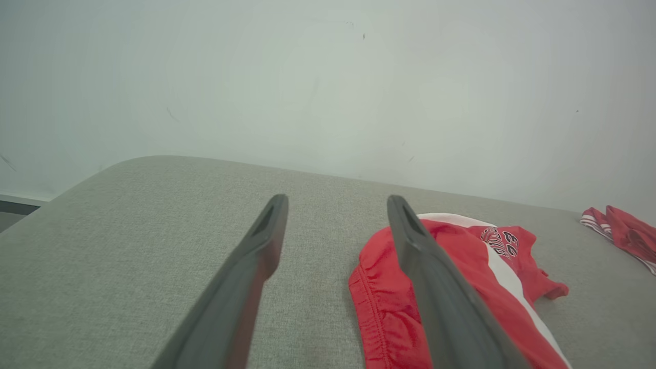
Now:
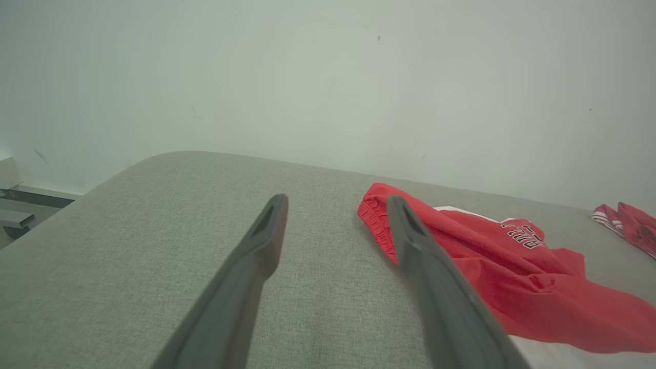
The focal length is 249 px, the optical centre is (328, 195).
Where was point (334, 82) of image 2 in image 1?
[317, 82]
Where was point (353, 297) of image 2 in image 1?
[334, 323]
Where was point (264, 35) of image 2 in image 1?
[241, 31]
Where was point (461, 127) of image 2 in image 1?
[448, 128]
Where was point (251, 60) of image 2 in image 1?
[229, 58]
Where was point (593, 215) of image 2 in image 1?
[582, 218]
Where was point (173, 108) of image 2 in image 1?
[146, 109]
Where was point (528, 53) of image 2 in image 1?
[514, 52]
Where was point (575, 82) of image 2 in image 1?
[561, 83]
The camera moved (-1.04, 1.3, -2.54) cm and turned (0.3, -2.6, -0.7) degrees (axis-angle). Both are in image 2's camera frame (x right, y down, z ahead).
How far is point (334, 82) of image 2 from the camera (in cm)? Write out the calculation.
Match in image 1: (317, 82)
Lens distortion: small
Without the rotation = (317, 82) rotated by (-0.3, 2.6, 0.7) degrees = (330, 84)
Parallax in x = 330 − 334 = -4 px, too small to triangulate
Depth ≈ 57.9 cm
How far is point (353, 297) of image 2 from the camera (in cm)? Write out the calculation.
Match in image 1: (334, 323)
Lens distortion: small
Without the rotation = (334, 323) rotated by (-0.3, 2.6, 0.7) degrees = (344, 325)
Parallax in y = 325 − 297 = 28 px
Pixels from centre = 325 − 195 = 130 px
Depth = (focal length × move down − pixels from centre × move ahead) ÷ parallax = (249 × 1.3 − 130 × (-2.54)) ÷ 28 = (323.7 − (-330.2)) ÷ 28 = 653.9 ÷ 28 = 23.4 cm
